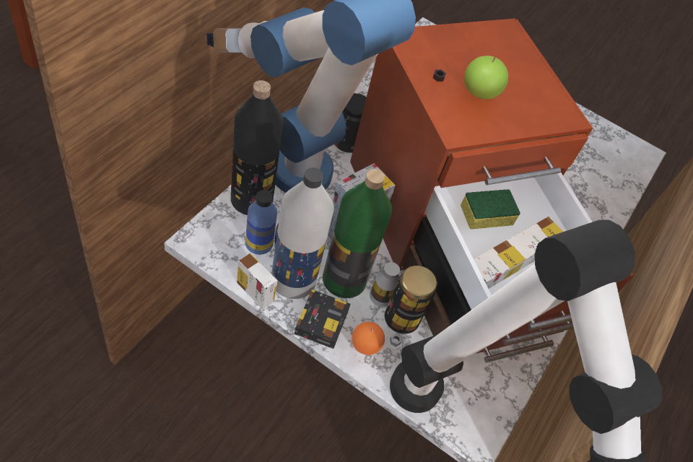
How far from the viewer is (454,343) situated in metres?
1.019

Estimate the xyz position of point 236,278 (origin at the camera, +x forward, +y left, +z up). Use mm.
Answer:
(1332, 210, -90)

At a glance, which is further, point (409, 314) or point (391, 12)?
point (409, 314)

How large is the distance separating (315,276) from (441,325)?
0.814 ft

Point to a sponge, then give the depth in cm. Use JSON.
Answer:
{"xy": [489, 208], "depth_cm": 124.0}

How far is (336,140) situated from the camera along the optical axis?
4.610ft

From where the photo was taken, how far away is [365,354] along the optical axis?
4.119 ft

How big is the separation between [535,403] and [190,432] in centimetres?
96.7

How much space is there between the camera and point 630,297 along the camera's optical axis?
132.1 centimetres

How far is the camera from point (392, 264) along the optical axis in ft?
4.226

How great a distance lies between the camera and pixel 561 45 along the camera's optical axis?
3.382 m

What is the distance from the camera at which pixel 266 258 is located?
4.493ft

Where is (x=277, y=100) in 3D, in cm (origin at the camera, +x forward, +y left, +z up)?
(200.0, 19.7, 37.3)

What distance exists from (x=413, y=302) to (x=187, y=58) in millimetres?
729

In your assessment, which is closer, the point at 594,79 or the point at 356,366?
the point at 356,366

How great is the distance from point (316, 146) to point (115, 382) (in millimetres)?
1095

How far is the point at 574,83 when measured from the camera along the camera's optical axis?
10.576 feet

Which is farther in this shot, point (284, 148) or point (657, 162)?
point (657, 162)
